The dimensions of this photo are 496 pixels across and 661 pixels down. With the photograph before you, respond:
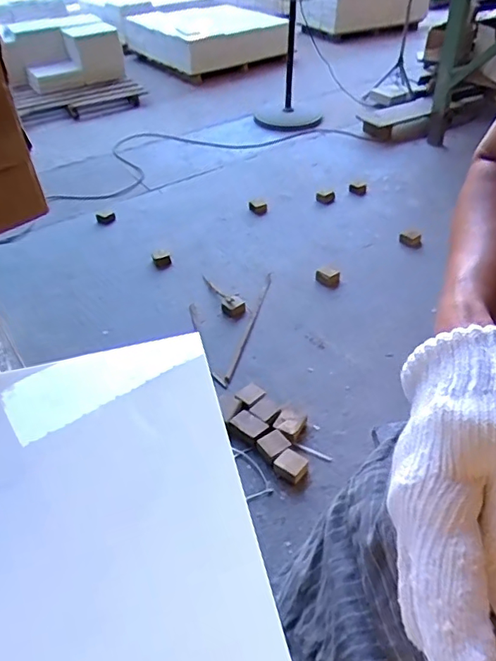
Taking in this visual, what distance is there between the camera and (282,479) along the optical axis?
1220mm

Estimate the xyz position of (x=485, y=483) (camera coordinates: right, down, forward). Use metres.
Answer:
(0.088, 0.057, 0.192)

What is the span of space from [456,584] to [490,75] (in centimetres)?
237.5

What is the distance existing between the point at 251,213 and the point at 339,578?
5.897 feet

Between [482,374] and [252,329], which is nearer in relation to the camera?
[482,374]

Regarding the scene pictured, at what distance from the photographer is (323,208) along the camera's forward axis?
205.1cm

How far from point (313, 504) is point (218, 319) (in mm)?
662

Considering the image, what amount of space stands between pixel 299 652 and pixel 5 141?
1.871ft

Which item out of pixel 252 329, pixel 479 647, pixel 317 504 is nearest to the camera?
pixel 479 647

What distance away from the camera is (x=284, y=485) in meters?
1.21

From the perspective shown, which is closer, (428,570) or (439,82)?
(428,570)

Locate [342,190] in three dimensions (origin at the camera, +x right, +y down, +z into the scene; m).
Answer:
(0.387, -0.571, 2.114)

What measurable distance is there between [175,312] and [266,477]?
692mm

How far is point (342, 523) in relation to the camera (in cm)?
37.4

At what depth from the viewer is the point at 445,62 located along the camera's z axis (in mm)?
2203

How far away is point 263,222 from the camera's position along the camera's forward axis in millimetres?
2009

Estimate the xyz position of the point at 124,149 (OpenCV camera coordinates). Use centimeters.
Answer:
(-59.0, -86.2, 247.0)

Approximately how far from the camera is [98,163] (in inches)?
96.60

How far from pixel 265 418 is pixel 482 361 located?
1.14 m

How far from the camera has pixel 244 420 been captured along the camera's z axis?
4.334 ft

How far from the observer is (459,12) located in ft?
6.86

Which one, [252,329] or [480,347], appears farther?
[252,329]

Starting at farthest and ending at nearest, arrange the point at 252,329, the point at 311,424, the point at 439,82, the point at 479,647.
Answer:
the point at 439,82 > the point at 252,329 > the point at 311,424 > the point at 479,647
